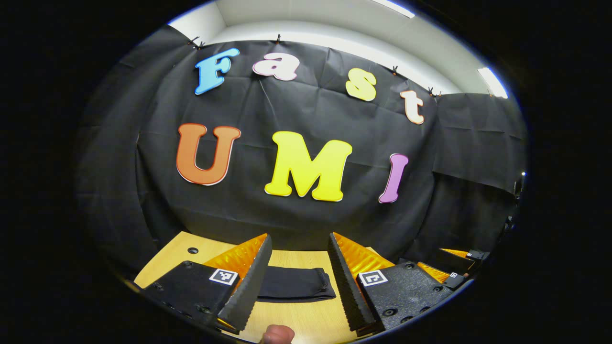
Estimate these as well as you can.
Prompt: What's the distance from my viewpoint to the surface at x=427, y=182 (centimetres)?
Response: about 63.2 cm

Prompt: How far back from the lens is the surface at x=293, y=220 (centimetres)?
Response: about 52.5 cm

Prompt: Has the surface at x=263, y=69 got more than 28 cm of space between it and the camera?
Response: yes

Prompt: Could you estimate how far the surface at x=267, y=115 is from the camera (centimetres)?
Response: about 45.0 cm

